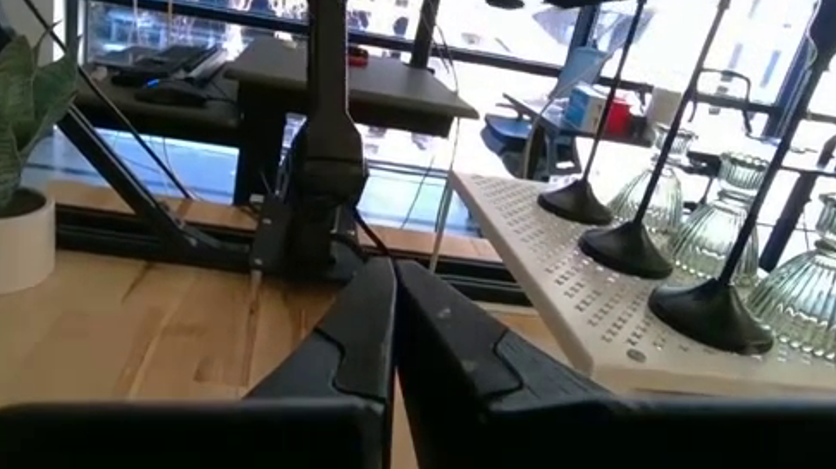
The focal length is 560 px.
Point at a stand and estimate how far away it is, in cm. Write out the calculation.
Position in the image: (828, 287)
Edge pixels: (805, 353), (825, 197)
Apparent size = √((825 - 805)² + (353 - 197)²) = 157 px
True size ≈ 9.8 cm
Distance from the camera = focal length × true size / apparent size = 560 × 9.8 / 157 = 35.0 cm
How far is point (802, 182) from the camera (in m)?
2.510
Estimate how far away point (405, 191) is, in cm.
308.6
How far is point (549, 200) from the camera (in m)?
0.515
